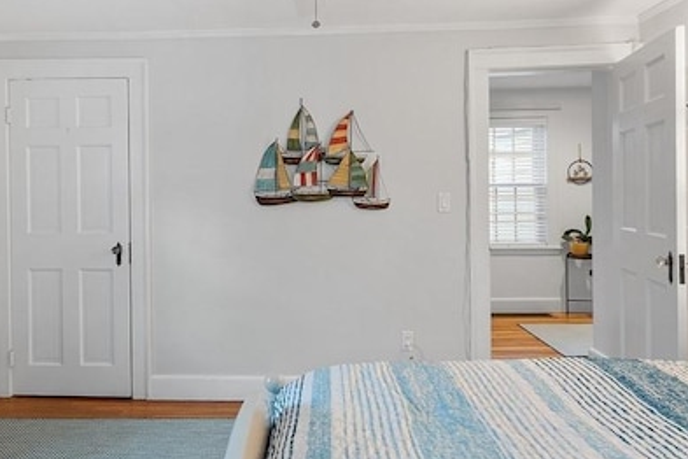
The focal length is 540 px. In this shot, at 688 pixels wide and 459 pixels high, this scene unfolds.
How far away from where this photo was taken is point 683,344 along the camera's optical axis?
2.45 m

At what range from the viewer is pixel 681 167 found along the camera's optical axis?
7.88 feet

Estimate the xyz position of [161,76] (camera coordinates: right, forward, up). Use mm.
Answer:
(-1139, 3265, 955)

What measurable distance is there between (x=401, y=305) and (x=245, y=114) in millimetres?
1513

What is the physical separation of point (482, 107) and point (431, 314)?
1.29 meters

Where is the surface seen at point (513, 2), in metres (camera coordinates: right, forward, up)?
(0.90, 2.88, 1.21)

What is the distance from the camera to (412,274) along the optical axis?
3.38 metres

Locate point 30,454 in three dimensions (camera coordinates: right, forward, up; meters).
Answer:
(-1.55, 2.67, -1.10)

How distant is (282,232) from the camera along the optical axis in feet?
11.0

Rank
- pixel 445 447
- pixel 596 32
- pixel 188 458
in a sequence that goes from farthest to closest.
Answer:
1. pixel 596 32
2. pixel 188 458
3. pixel 445 447

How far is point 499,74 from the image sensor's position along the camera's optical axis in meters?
3.37

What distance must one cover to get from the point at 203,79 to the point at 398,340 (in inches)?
78.9

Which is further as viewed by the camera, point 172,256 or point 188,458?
point 172,256

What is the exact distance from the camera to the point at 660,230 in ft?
8.55

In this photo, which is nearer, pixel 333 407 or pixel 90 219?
pixel 333 407

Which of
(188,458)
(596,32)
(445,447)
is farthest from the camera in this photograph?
(596,32)

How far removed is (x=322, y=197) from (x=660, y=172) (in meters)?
1.74

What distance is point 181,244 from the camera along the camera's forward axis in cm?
335

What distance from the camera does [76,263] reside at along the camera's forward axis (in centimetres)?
335

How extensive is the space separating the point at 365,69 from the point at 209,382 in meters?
2.16

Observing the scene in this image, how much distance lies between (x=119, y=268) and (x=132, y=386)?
740 mm

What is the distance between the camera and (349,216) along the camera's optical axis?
3.35 m
